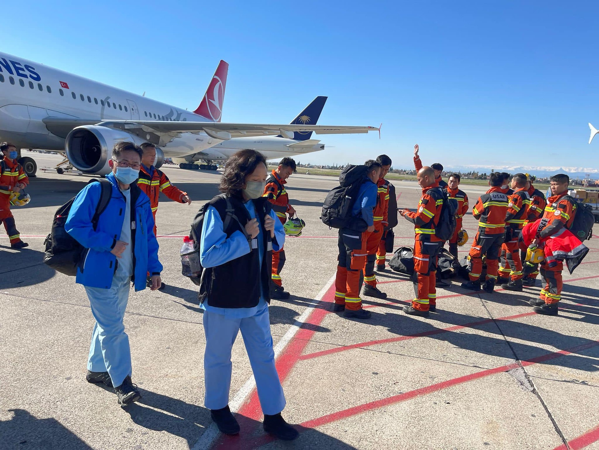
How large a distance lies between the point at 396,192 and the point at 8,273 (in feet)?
90.5

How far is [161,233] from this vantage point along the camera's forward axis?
868cm

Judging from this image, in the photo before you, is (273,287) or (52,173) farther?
(52,173)

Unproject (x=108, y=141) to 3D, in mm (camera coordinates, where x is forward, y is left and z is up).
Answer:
(12414, 6375, 2795)

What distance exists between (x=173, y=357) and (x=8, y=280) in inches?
130

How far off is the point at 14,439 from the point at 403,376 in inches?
116

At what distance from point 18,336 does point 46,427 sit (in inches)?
63.8

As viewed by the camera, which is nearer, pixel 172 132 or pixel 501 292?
pixel 501 292

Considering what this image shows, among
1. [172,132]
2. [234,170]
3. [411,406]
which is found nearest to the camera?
[234,170]

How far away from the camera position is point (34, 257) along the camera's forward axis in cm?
622

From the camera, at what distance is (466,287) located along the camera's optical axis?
20.8 feet

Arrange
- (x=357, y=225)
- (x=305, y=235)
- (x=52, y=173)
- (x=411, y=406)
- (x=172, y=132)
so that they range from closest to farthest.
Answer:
(x=411, y=406), (x=357, y=225), (x=305, y=235), (x=172, y=132), (x=52, y=173)

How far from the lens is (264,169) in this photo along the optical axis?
2.50m

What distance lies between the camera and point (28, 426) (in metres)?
2.48

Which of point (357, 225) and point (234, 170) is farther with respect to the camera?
point (357, 225)

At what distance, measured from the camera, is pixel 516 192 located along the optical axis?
6656mm

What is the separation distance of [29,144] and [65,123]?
1997mm

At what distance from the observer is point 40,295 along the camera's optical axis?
4.70 metres

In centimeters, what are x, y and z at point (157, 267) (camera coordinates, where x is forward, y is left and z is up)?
(302, 115, -34)

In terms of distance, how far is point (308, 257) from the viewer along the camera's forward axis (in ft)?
25.1

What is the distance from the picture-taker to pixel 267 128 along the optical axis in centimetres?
1599

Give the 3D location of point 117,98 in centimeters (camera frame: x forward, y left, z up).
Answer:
(1791, 876, 609)

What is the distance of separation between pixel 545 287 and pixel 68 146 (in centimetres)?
1410
